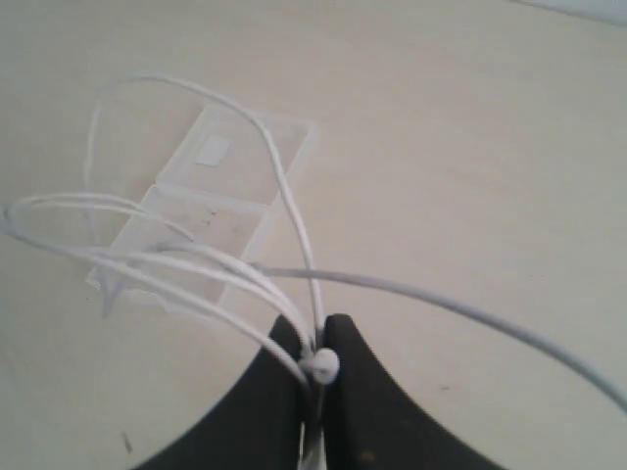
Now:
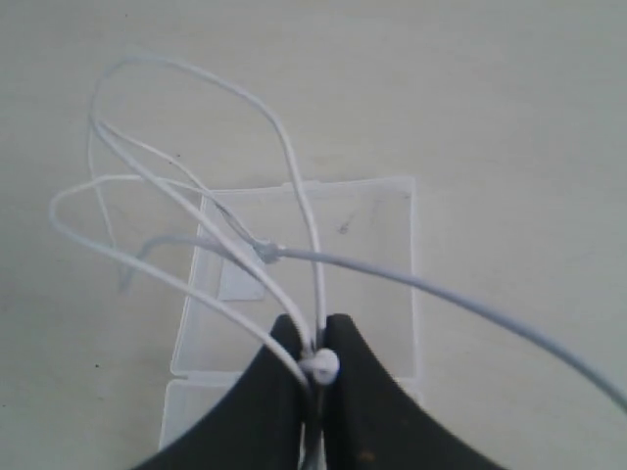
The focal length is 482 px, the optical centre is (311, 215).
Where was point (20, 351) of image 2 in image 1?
[83, 163]
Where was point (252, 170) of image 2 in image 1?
[244, 104]
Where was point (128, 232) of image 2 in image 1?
[164, 119]
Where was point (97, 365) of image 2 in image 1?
[123, 178]
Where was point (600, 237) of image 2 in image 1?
[399, 174]
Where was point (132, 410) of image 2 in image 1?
[134, 201]
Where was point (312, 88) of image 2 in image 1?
[295, 71]
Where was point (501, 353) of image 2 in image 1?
[326, 213]
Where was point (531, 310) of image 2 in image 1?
[350, 198]
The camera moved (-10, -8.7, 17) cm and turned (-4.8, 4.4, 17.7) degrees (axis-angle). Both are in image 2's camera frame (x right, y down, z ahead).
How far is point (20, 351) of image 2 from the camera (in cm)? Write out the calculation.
Same point in image 1: (83, 163)
Lens distortion: small
With the camera's turn undone = (83, 163) rotated by (4.8, -4.4, -17.7) degrees = (23, 201)
Parallax in y = 201 - 351 = -150 px
Pixels from centre = 201 - 215 = -14 px
Depth = (focal length * move down - pixels from centre * move ahead) / parallax = (482 * (-8.7) - (-14) * 17) / (-150) = (-4193.4 - (-238)) / (-150) = -3955.4 / (-150) = 26.4 cm
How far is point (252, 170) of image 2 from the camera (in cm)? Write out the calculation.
Same point in image 1: (244, 104)
Lens distortion: small
With the camera's turn undone = (244, 104) rotated by (4.8, -4.4, -17.7) degrees = (166, 92)
Parallax in x = 166 - 252 = -86 px
Pixels from centre = 166 - 311 = -145 px
Depth = (focal length * move right - pixels from centre * move ahead) / parallax = (482 * (-10) - (-145) * 17) / (-86) = (-4820 - (-2465)) / (-86) = -2355 / (-86) = 27.4 cm
